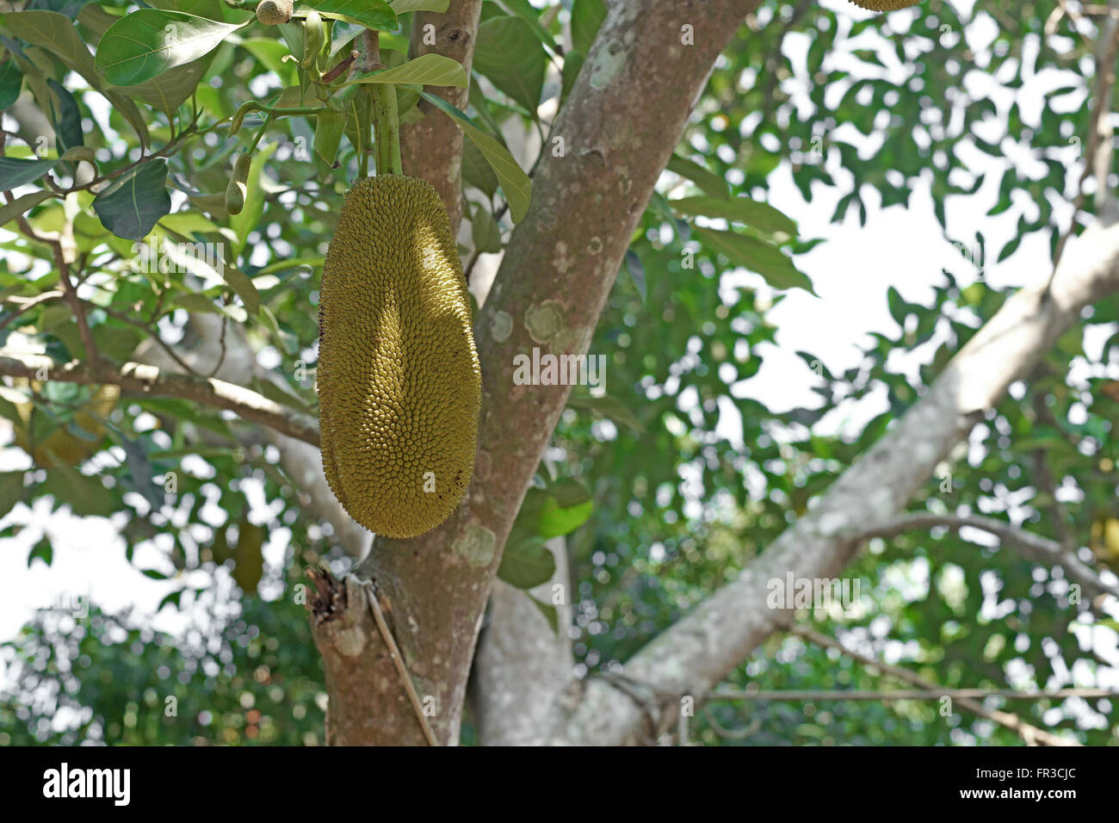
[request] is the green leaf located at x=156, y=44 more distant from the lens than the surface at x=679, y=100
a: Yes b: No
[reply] b
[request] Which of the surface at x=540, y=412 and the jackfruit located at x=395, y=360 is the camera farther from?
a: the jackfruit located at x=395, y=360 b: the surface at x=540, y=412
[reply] b
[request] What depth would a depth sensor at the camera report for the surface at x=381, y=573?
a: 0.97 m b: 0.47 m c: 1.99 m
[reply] c
